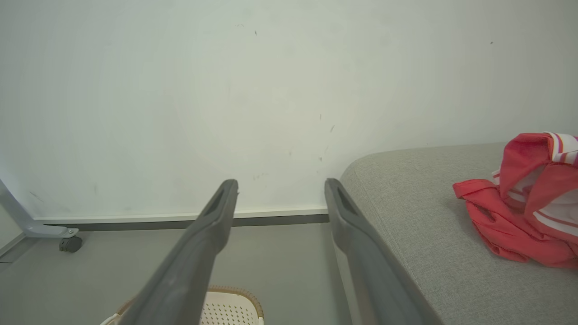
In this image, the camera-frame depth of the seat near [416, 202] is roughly 0.324 m.
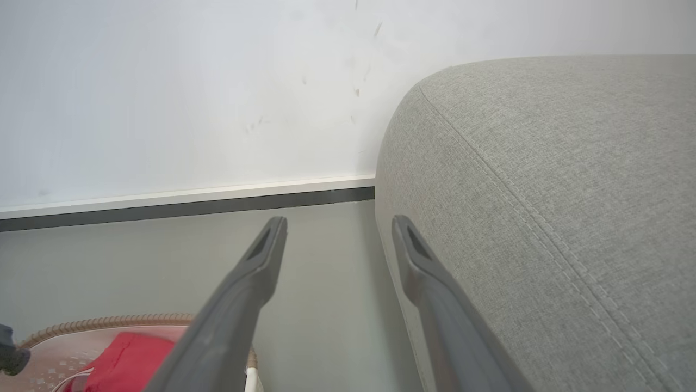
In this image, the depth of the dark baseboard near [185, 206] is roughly 0.572 m.
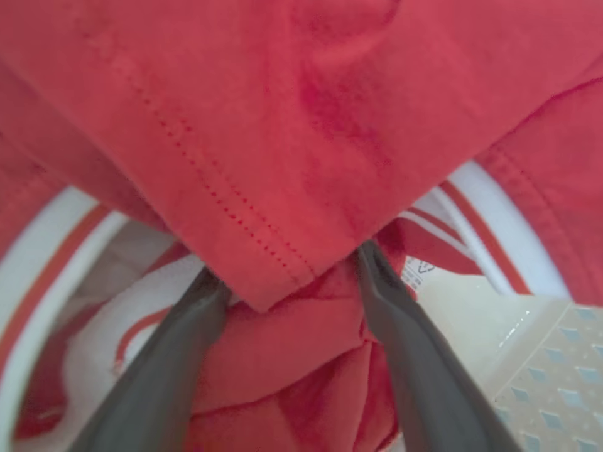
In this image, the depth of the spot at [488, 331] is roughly 0.147 m.
